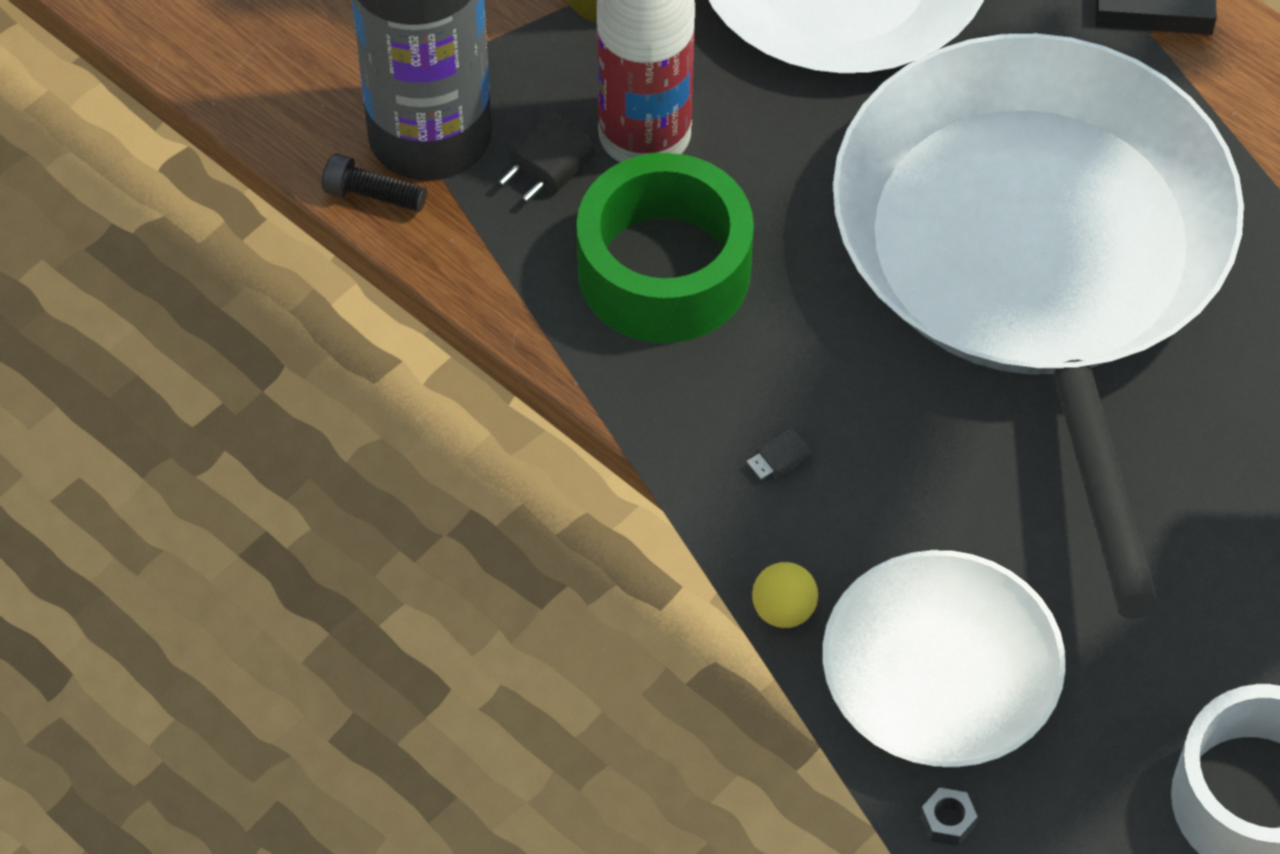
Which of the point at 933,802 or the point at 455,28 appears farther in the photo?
the point at 455,28

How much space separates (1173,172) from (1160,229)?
0.039 meters

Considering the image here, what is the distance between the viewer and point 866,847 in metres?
2.539

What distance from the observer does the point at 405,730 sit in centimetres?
259.2

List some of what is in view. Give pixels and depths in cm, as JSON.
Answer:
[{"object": "bowl", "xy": [943, 658], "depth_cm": 174.2}]

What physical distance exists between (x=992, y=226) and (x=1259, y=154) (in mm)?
176

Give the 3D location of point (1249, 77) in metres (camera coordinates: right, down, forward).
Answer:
(0.377, -0.216, 1.957)

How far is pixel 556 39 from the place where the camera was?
1970 millimetres

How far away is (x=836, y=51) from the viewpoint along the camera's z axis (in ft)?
6.410

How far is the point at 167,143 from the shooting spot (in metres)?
2.900

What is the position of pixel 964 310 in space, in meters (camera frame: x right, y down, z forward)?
(0.191, -0.069, 1.861)

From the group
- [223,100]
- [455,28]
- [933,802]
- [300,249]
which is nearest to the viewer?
[933,802]

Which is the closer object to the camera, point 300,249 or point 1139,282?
point 1139,282

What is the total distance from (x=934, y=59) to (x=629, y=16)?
21.0 centimetres

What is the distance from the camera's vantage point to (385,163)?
75.41 inches

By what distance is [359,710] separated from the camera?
2601mm

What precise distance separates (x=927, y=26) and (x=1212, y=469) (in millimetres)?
346

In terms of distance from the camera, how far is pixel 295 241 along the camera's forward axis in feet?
9.330
